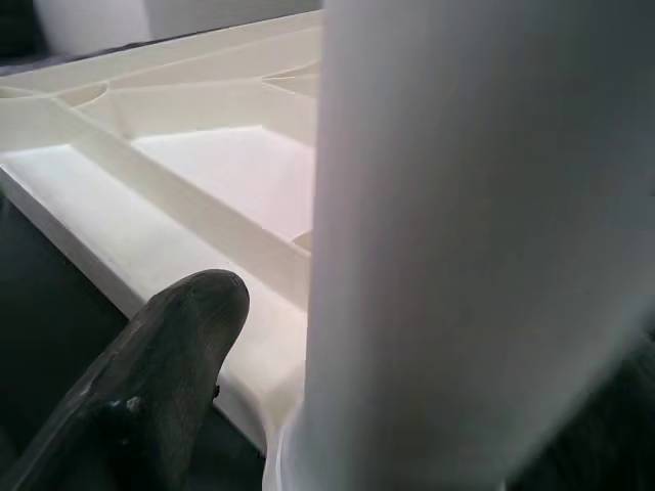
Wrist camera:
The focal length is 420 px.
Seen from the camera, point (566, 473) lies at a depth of 7.3 cm.
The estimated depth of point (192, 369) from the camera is 7.2 cm.
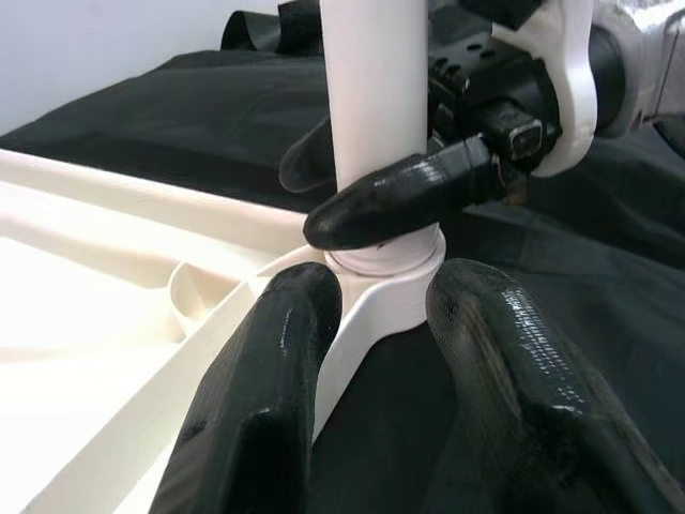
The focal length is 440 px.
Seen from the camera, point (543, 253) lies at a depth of 22.9 cm.
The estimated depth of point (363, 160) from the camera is 15.2 cm.
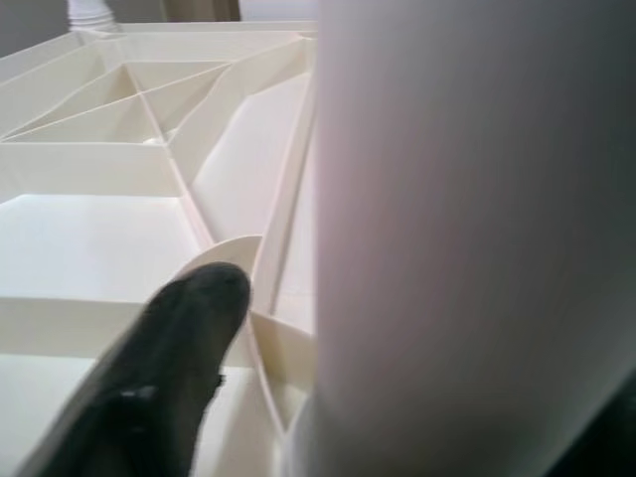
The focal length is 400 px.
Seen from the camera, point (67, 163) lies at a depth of 21.7 cm.
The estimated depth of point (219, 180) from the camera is 21.7 cm.
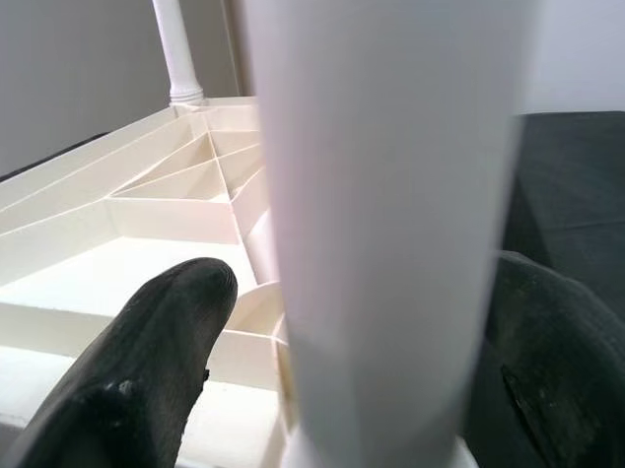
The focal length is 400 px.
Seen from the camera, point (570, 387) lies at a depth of 6.3 cm.
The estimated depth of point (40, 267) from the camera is 25.5 cm.
